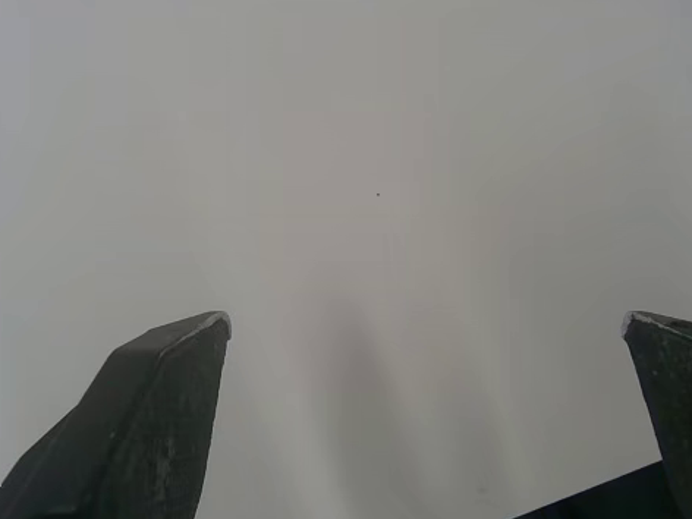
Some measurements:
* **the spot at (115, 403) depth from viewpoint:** 6.6 centimetres
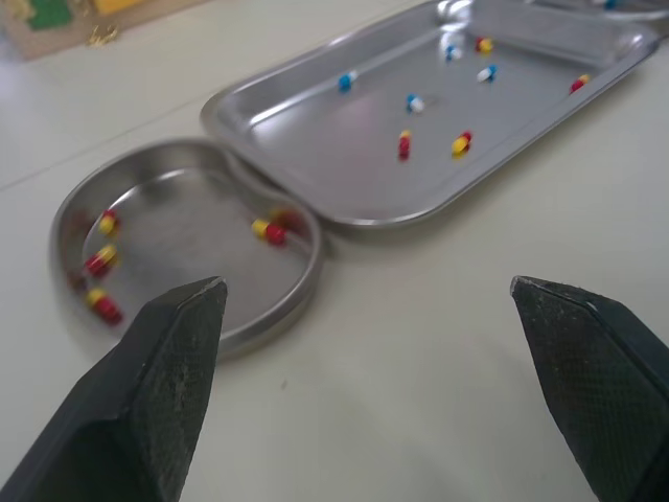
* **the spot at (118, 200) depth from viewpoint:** 26.8 centimetres
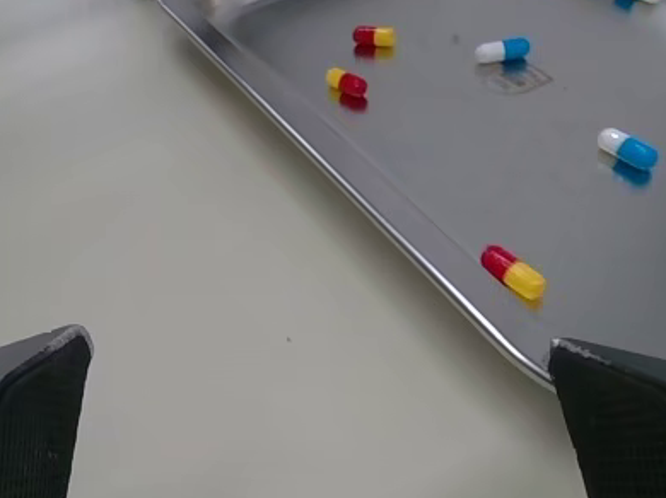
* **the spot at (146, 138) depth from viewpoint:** 26.2 centimetres
